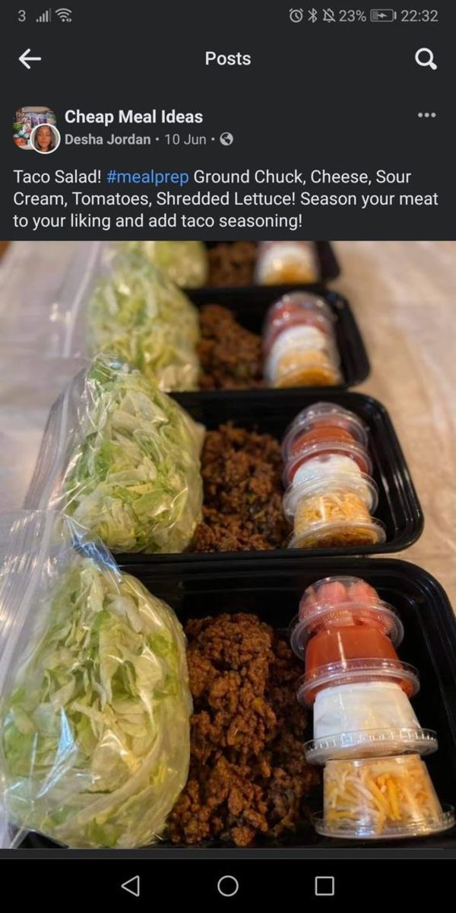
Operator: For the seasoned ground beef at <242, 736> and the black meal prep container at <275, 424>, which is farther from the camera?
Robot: The black meal prep container, by depth.
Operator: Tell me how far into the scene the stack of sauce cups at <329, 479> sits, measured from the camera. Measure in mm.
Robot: Depth: 562 millimeters.
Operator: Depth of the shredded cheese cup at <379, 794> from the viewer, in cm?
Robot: Depth: 42.8 centimeters.
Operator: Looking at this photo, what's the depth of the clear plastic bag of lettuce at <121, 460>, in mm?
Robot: Depth: 526 millimeters.
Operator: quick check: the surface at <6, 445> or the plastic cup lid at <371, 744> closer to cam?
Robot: Going with the plastic cup lid at <371, 744>.
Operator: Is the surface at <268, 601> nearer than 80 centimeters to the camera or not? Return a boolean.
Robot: True
